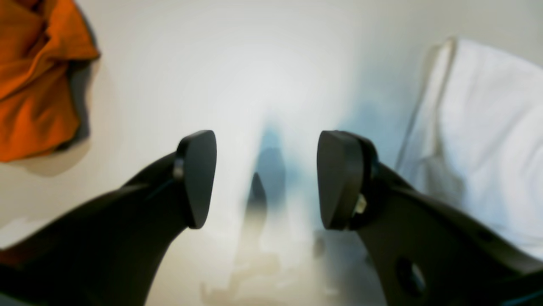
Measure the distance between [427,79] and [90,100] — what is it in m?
0.297

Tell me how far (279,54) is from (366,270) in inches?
7.60

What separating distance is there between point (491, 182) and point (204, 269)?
0.246 m

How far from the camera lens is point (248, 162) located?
197 mm

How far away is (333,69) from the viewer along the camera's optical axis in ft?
0.627

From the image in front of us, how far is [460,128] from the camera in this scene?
0.608 feet

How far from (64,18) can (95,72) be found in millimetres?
47

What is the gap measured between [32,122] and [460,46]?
1.146ft

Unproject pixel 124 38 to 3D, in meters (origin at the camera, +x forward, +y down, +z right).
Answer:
(0.208, -0.106, -0.138)

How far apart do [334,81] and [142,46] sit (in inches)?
6.88

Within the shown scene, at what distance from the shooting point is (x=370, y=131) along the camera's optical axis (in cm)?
19.2

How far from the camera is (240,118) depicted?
0.652ft

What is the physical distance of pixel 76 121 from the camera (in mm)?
206

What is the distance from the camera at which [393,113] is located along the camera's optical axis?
0.626ft

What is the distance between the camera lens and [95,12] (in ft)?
0.687

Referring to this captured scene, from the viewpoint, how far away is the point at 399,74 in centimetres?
18.9

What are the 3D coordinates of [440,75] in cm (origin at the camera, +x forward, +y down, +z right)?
(18.7, -6.6, 13.4)

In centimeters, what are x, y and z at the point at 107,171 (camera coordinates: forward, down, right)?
(20.8, 1.4, -15.3)
